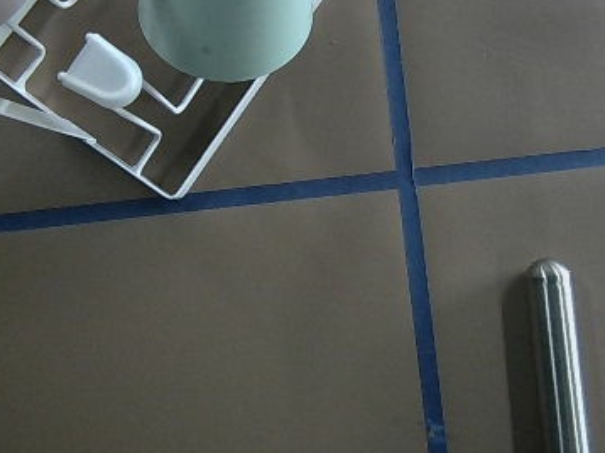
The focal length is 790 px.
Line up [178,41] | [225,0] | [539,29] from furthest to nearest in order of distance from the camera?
[539,29]
[178,41]
[225,0]

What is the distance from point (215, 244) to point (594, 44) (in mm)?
230

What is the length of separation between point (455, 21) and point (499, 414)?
21.0 cm

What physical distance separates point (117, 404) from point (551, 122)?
0.273 meters

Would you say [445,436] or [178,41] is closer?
[178,41]

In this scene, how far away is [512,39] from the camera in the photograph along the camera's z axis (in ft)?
1.353

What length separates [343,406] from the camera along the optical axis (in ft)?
1.377

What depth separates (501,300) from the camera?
1.357ft

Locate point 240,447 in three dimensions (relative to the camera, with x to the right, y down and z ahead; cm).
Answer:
(-3.1, 11.4, 42.3)

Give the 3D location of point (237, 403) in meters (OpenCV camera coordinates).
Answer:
(-0.033, 0.092, 0.423)

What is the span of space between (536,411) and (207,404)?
0.172 meters

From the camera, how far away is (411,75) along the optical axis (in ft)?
1.365

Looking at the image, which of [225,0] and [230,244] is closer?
[225,0]

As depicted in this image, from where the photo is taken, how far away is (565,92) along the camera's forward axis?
1.347 ft

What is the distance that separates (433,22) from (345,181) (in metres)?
0.099

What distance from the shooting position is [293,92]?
0.420 metres

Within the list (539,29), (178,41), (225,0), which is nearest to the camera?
(225,0)

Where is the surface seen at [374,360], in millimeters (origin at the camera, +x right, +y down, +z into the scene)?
(38, 70, 419)

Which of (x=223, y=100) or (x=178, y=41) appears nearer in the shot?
(x=178, y=41)

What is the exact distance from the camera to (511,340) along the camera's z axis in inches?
16.28

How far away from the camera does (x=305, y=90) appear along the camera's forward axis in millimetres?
420

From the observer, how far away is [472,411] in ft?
1.362

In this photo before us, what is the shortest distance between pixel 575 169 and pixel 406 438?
0.167 metres
